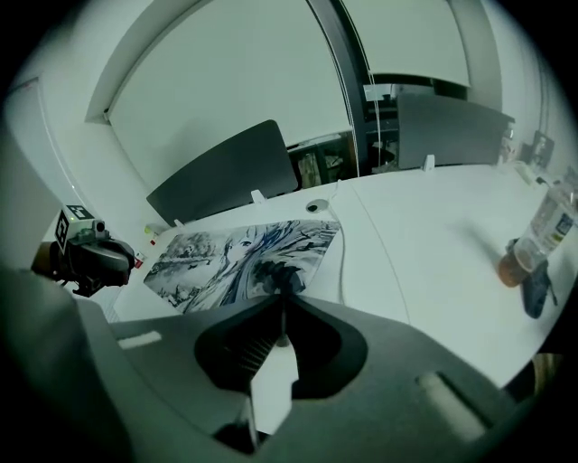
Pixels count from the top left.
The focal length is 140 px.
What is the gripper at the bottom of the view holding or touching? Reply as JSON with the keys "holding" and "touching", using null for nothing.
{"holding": null, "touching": null}
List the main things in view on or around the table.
Patterned mat, dark divider panels, plastic bottle, white cable, another gripper device
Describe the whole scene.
A wide fisheye view looks over a white table with dark divider panels along its far edge and pale window blinds behind. A mat with a black, white and bluish picture lies on the table, with a clear bottle holding brownish liquid off to the right. Another dark device with a black-and-white square marker is at the left, and the camera's own gripper fills the bottom of the view.
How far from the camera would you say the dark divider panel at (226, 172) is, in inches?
17.1
